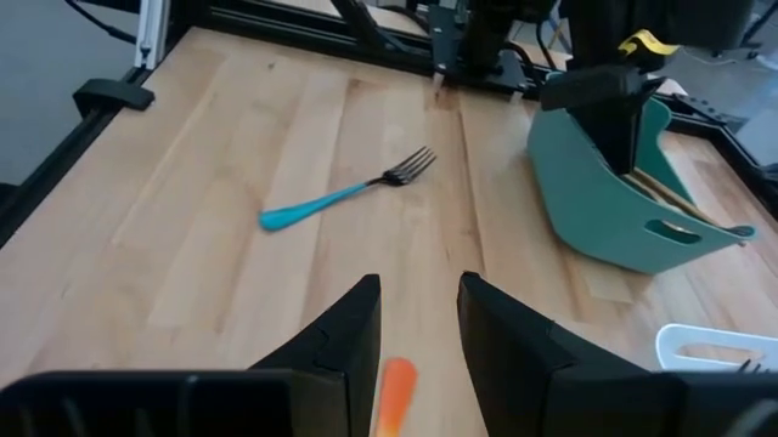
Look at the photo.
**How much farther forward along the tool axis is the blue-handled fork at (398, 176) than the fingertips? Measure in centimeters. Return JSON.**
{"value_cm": 26.3}

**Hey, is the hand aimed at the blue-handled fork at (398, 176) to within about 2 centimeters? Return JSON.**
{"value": false}

